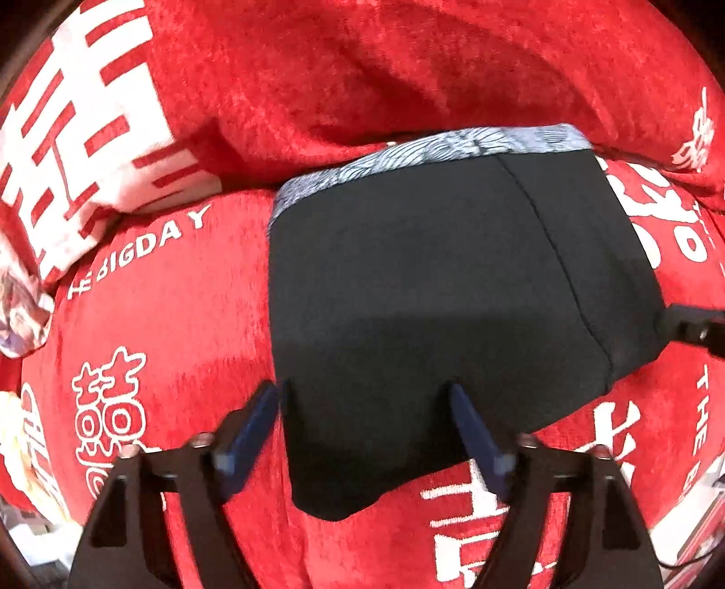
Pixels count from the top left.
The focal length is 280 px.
please estimate depth for the red printed cloth @ (190, 343) -> 8.3 inches
At which pixel can you see the folded black pants, and how far away, in inches? -> (435, 290), 5.1 inches
